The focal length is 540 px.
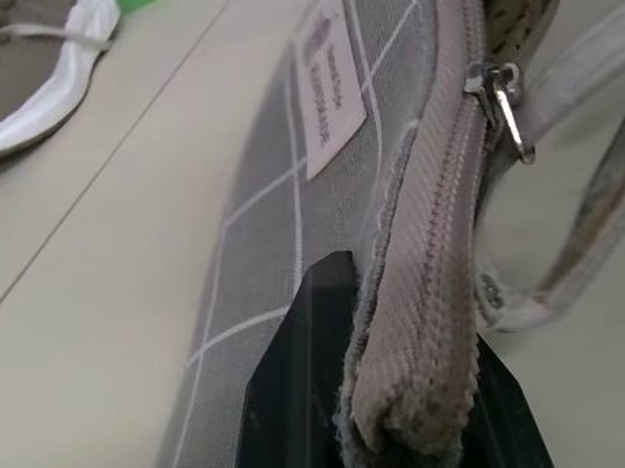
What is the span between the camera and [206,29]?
1.268 feet

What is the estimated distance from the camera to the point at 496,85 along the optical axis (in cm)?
7.5

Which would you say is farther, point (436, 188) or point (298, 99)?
point (298, 99)

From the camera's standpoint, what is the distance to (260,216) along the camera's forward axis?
0.146m

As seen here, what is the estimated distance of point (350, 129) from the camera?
11.6 cm

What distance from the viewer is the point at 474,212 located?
6.9 centimetres

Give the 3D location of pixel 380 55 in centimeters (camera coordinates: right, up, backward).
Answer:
(1.4, 3.7, -11.1)

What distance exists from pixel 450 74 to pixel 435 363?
0.043 metres

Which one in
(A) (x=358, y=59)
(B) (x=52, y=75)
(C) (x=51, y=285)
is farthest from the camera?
(B) (x=52, y=75)

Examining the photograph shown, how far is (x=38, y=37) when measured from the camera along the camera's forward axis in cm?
36.5

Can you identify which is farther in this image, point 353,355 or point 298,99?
point 298,99

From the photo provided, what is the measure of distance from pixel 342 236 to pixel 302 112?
0.048 m

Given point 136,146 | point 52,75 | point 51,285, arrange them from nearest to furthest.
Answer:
point 51,285
point 136,146
point 52,75

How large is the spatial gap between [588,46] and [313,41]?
3.63 inches

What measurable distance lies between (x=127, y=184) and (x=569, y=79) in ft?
0.743

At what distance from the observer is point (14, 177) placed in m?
0.323

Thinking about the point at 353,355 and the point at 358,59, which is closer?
the point at 353,355

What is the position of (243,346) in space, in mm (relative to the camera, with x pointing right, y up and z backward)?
(-15, -25, -120)

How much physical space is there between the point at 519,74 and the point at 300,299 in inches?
1.77

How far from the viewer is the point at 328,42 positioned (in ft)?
0.455

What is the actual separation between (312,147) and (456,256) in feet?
0.239

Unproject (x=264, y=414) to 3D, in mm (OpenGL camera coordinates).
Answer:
(-6, -21, -64)

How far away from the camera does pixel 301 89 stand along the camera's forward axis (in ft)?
0.478
